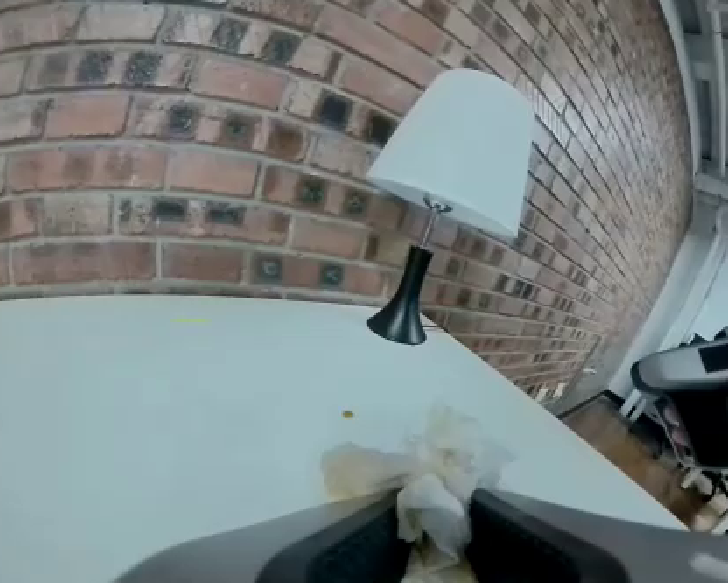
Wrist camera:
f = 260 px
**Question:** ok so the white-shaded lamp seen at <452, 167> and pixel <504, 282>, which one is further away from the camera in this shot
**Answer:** pixel <504, 282>

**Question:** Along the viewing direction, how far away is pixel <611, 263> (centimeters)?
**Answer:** 91.3 centimeters

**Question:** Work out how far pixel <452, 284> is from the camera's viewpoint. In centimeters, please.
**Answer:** 57.5 centimeters

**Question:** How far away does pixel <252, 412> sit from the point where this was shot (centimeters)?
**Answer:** 19.4 centimeters

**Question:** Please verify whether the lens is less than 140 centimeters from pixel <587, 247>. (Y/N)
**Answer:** Y

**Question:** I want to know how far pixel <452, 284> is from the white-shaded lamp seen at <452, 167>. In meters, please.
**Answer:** 0.345 meters

